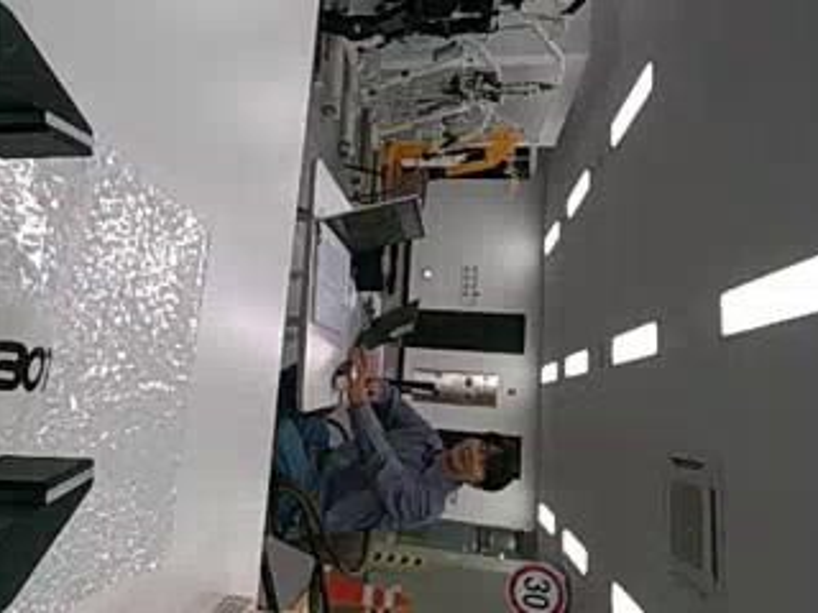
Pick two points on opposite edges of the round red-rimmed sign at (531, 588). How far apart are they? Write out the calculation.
Physical size ≈ 43.6 cm
Edge pixels: (507, 588), (563, 588)
Apparent size = 563 − 507 = 56 px
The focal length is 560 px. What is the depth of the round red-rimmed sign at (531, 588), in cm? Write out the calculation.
Distance = focal length × physical size / apparent size = 560 × 43.6 / 56 = 436.0 cm
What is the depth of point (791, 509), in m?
2.734
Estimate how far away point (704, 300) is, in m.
3.827
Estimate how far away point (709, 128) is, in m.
3.883
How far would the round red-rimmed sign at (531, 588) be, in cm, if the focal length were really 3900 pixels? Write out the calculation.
Distance = focal length × physical size / apparent size = 3900 × 43.6 / 56 = 3036.4 cm
